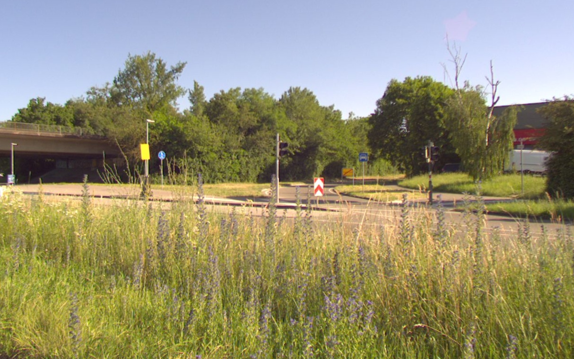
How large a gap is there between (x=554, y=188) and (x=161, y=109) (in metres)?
47.0

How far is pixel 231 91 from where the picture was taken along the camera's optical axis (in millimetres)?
75084

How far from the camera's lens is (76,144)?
194 ft

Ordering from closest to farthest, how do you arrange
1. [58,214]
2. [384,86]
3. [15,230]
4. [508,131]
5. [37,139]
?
[15,230] → [58,214] → [508,131] → [37,139] → [384,86]

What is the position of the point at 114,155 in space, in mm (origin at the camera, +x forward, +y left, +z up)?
(63991, 24280, 3206)

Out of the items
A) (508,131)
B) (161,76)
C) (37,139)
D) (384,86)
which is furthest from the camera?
(384,86)

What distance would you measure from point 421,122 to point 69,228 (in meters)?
49.7

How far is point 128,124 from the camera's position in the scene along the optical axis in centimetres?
5802

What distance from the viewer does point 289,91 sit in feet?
260

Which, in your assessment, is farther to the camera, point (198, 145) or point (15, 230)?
point (198, 145)

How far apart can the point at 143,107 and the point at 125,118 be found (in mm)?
2526

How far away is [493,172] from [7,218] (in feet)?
113

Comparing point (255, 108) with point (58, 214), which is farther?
point (255, 108)

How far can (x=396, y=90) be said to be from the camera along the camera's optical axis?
66.2 metres

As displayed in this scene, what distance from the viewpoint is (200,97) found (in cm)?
6957

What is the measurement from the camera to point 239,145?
2580 inches

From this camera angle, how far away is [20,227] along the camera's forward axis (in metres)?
7.00

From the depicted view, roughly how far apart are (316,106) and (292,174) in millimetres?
12928

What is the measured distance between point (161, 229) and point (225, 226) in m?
0.80

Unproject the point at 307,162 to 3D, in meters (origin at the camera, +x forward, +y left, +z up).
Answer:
(78.06, -3.19, 2.63)

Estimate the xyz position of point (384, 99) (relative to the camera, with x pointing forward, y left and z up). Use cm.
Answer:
(6666, -1309, 1079)

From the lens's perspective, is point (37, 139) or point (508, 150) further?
point (37, 139)

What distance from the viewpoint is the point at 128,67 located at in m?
58.3
